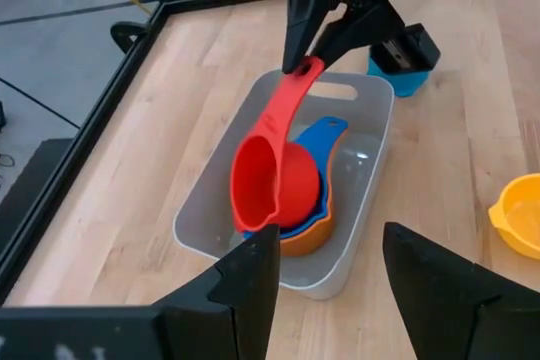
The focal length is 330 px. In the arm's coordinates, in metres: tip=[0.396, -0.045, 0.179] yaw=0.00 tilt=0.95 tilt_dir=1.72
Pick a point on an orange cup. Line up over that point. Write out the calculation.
Orange cup: at (315, 232)
Spot straight below the gripper: (364, 331)
Offset right in the picture ≈ -0.030 m
Offset up in the picture ≈ 0.070 m
Picture right, in the arm's axes = (cos(yaw), sin(yaw)) = (cos(0.00), sin(0.00)) = (1.000, 0.000)
Picture up, in the arm's axes = (-sin(yaw), cos(yaw)) = (0.000, 1.000)
Move = offset right * picture right + offset up * picture up = -0.030 * (1.000, 0.000) + 0.070 * (0.000, 1.000) = (-0.030, 0.070) m
New position = tip + move = (0.396, -0.045) + (-0.030, 0.070) = (0.366, 0.025) m
Distance to move = sqrt((-0.030)^2 + 0.070^2) = 0.076 m
Lined up before the move (within 0.02 m)? 0.076 >= 0.02, so no
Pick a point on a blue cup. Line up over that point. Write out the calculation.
Blue cup: at (324, 135)
Spot straight below the gripper: (364, 331)
Offset right in the picture ≈ -0.016 m
Offset up in the picture ≈ 0.158 m
Picture right, in the arm's axes = (cos(yaw), sin(yaw)) = (cos(0.00), sin(0.00)) = (1.000, 0.000)
Picture up, in the arm's axes = (-sin(yaw), cos(yaw)) = (0.000, 1.000)
Move = offset right * picture right + offset up * picture up = -0.016 * (1.000, 0.000) + 0.158 * (0.000, 1.000) = (-0.016, 0.158) m
New position = tip + move = (0.396, -0.045) + (-0.016, 0.158) = (0.380, 0.113) m
Distance to move = sqrt((-0.016)^2 + 0.158^2) = 0.159 m
Lined up before the move (within 0.02 m)? 0.159 >= 0.02, so no
